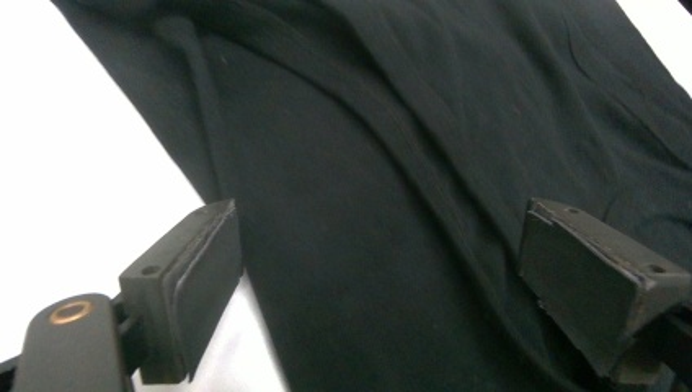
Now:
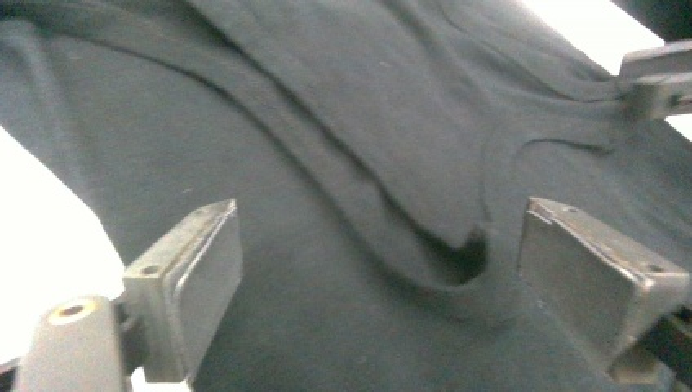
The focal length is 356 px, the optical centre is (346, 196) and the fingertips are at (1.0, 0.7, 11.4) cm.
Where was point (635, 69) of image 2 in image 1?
out of view
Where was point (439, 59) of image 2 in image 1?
[567, 110]
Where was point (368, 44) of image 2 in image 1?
[501, 86]
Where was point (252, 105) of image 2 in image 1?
[390, 141]
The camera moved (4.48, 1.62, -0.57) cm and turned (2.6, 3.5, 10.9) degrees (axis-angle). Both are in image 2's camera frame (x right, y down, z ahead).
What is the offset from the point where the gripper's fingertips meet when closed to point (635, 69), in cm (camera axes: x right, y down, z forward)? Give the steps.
Match in image 1: out of view, so can't triangulate
Depth by eye ~ 22.9 cm
Right of the camera ~ 18.9 cm
Down from the camera ~ -8.3 cm
Offset = (right, down, depth) - fingertips = (18.9, -8.3, 22.9) - (1.0, 0.7, 11.4) = (17.9, -9.0, 11.5) cm
Is that point where the fingertips would close? no
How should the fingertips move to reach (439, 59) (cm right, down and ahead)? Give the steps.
Match in image 1: (567, 110)
Lens distortion: small
Corrected for the turn = (567, 110) rotated by (-2.6, -3.5, -10.9) degrees = (518, 93)
Parallax in x = 518 - 439 = 79 px
Pixels from centre = 518 - 346 = 172 px
Depth = (focal length * move right - pixels from centre * move ahead) / parallax = (356 * 4.48 - 172 * (-0.57)) / 79 = (1594.88 - (-98.04)) / 79 = 1692.92 / 79 = 21.4 cm
Right of the camera = (x - centre x) * depth / focal length = (439 - 346) * 21.4 / 356 = 5.6 cm
Down from the camera = (y - centre y) * depth / focal length = (59 - 196) * 21.4 / 356 = -8.2 cm
Offset = (right, down, depth) - fingertips = (5.6, -8.2, 21.4) - (1.0, 0.7, 11.4) = (4.6, -8.9, 10.0) cm
Is that point where the fingertips would close? no
